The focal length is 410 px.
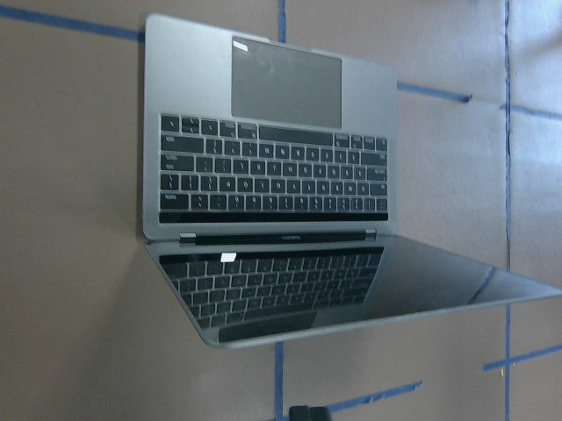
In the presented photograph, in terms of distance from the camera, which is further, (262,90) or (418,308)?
(262,90)

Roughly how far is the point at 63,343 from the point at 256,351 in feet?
0.607

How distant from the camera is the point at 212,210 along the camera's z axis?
1.331ft

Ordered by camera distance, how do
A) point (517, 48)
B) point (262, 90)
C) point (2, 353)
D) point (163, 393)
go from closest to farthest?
1. point (2, 353)
2. point (163, 393)
3. point (262, 90)
4. point (517, 48)

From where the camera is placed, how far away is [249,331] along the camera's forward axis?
213 millimetres

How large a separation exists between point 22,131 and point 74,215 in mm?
80

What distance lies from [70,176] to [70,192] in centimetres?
1.4

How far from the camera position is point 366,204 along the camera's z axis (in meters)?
0.493

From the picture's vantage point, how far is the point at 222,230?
16.11 inches

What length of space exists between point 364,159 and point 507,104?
0.306 metres

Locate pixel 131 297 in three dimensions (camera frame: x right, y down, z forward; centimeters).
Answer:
(-13.9, 7.9, 37.7)

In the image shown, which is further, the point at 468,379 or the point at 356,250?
the point at 468,379

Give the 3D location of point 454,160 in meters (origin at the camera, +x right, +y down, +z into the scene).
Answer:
(0.244, -0.075, 0.576)

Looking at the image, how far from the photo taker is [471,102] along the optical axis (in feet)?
1.951

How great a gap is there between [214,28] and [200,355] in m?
0.327

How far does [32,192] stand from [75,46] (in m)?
0.133

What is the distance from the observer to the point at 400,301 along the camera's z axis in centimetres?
27.7

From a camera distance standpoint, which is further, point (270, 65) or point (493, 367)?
point (493, 367)

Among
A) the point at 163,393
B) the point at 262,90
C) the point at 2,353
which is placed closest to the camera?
the point at 2,353

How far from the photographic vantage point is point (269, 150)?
43.3cm

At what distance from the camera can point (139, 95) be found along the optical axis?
15.02 inches

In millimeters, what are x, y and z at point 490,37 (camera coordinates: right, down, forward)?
(316, -266, 616)

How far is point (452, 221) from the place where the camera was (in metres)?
0.573
